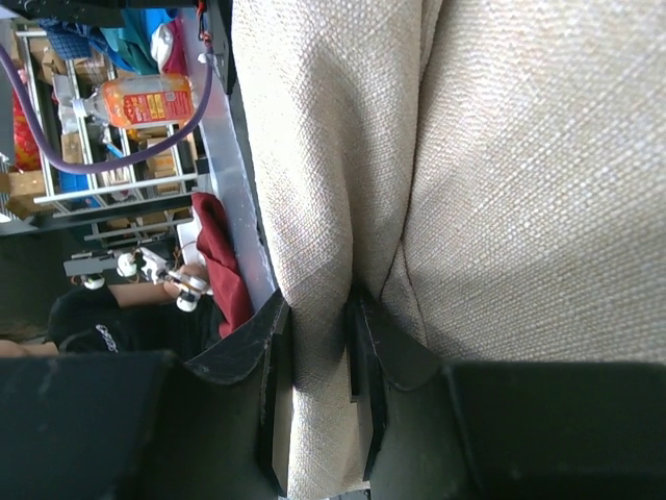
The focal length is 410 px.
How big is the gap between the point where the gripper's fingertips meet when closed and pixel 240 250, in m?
0.41

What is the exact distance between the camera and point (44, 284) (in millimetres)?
3632

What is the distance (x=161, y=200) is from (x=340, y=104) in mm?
4072

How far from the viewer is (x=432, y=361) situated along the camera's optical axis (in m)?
0.08

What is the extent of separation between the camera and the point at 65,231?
12.358 feet

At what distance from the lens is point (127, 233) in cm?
402.3

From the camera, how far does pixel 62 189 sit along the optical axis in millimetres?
3330

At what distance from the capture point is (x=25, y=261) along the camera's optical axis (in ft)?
11.72

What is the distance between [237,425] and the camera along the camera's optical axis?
0.06 m

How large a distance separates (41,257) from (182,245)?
3497mm

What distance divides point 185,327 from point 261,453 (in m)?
1.12

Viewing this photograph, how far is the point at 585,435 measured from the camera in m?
0.03

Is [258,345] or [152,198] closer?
[258,345]

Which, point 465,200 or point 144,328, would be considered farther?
point 144,328

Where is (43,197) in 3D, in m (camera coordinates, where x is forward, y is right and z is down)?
(3.228, -2.334, -0.417)

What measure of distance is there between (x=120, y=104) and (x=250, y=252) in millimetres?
448

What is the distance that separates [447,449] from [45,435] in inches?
1.38

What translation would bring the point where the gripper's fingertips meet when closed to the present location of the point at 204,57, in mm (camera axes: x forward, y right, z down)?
(254, -127, -209)

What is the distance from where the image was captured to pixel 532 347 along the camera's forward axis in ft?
0.26

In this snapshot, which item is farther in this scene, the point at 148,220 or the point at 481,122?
the point at 148,220

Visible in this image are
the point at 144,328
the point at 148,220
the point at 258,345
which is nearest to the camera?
the point at 258,345

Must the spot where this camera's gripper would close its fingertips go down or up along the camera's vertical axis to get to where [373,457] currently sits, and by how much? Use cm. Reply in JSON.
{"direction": "down", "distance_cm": 2.3}

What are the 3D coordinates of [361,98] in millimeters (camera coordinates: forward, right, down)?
(96, 6, -35)

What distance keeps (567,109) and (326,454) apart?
126 mm

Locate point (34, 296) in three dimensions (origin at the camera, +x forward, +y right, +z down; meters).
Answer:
(3.572, -2.657, 0.415)

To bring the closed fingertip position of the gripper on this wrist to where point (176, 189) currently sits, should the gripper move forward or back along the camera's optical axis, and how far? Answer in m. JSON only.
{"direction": "forward", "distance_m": 3.629}

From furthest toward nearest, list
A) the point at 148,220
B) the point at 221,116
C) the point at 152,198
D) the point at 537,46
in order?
the point at 148,220 > the point at 152,198 > the point at 221,116 > the point at 537,46
